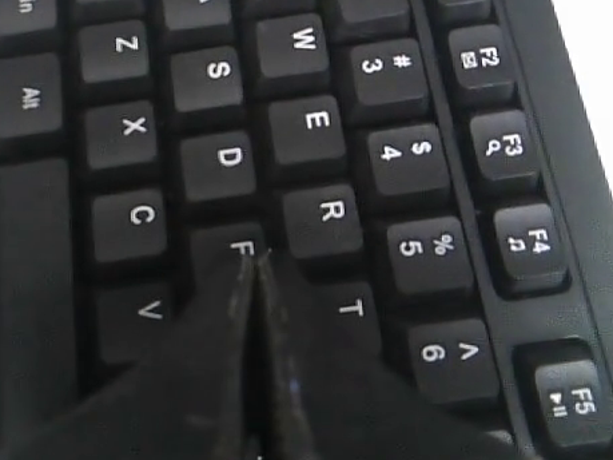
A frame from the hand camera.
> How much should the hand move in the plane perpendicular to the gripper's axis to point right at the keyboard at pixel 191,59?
left 1.3 cm; up 4.3 cm
